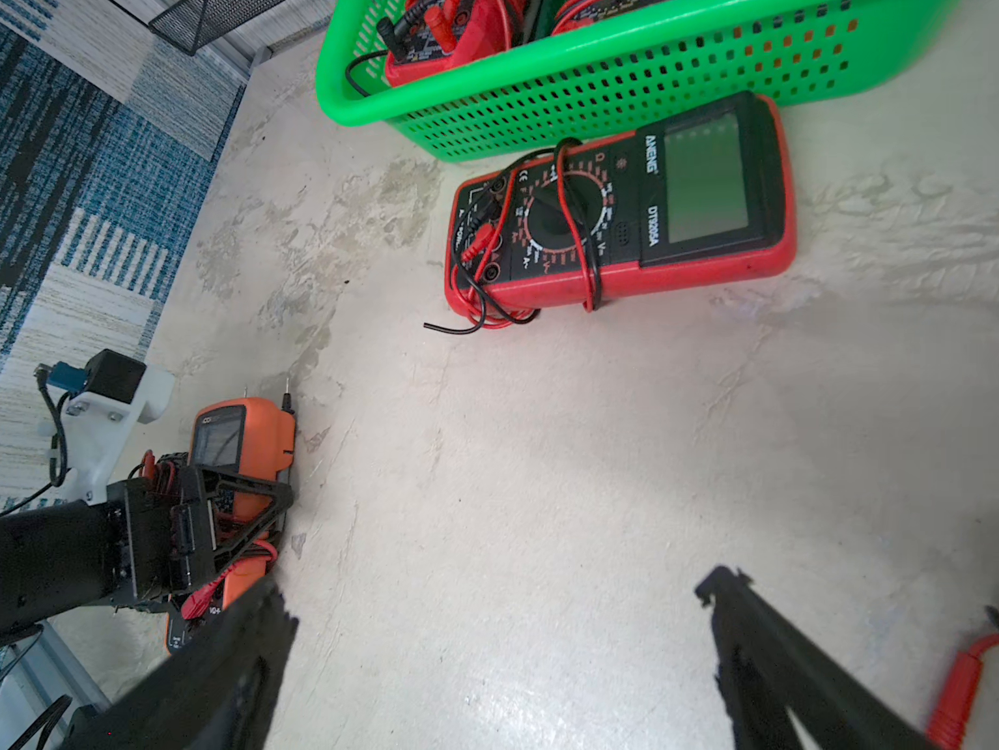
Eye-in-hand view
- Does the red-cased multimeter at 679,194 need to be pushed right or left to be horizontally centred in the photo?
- Left.
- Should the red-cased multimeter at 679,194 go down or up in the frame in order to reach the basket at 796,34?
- Up.
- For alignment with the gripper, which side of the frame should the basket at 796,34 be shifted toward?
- Left.
